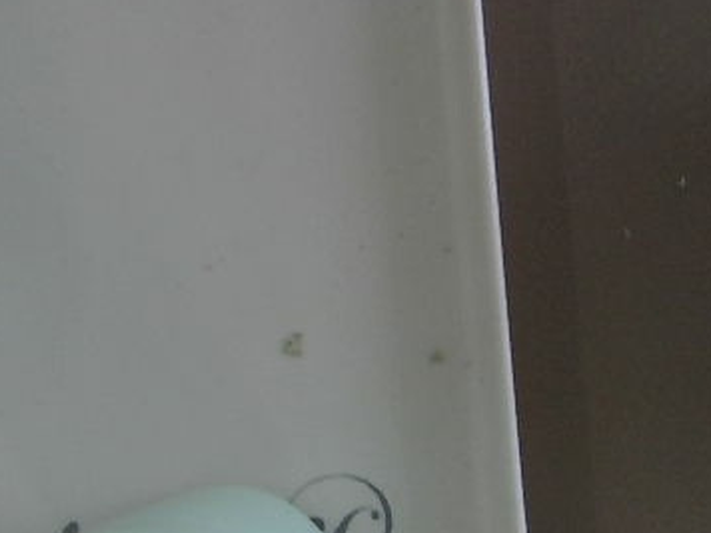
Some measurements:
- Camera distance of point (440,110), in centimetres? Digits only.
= 22.3
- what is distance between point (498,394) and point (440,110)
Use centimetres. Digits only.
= 6.8
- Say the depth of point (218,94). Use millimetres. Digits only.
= 227
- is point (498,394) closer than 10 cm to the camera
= Nope.
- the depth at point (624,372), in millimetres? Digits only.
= 222
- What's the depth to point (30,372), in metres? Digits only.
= 0.230
